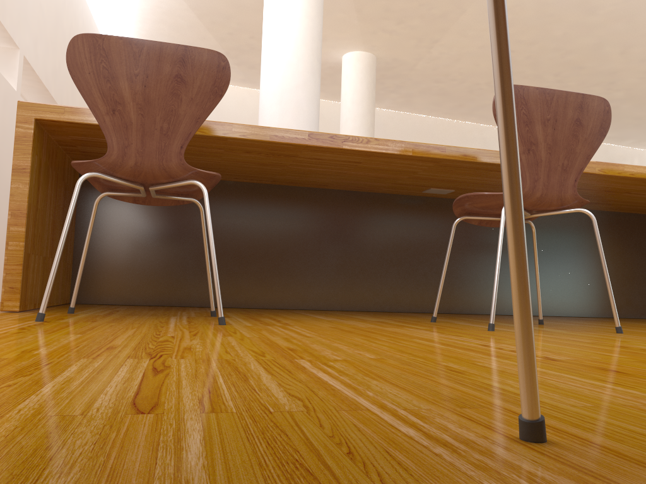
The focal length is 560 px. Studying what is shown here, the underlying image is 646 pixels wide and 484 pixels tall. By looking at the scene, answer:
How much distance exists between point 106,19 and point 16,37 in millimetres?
3406

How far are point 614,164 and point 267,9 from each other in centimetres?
267

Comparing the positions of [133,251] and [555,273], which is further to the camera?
[555,273]

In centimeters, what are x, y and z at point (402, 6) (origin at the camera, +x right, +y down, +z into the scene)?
(83, -244, 580)

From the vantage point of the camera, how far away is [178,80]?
1.39 metres

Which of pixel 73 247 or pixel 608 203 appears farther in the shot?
pixel 608 203

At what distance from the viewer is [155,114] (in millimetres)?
1379

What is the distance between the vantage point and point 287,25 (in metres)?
3.79

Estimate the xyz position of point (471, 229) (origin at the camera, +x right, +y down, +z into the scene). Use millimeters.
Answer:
(728, -60, 2740)

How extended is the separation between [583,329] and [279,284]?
126 cm

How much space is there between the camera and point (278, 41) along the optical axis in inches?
149

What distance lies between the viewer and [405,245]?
8.69 ft

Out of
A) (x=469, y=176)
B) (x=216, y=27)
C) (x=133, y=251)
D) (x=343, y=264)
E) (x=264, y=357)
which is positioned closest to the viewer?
(x=264, y=357)

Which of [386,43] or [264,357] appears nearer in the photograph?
[264,357]

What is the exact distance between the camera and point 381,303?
8.53 ft

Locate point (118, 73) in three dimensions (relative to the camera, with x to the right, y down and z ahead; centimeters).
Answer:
(-49, -41, 135)

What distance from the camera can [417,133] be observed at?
881 centimetres

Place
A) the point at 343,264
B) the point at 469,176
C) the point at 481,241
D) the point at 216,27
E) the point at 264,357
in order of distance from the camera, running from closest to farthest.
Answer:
the point at 264,357 < the point at 469,176 < the point at 343,264 < the point at 481,241 < the point at 216,27

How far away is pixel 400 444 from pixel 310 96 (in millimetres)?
3638

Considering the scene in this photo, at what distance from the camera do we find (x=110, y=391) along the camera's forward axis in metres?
0.49

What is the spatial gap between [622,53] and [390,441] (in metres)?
7.47

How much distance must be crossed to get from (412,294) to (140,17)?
203 inches

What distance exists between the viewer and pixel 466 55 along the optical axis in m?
6.84
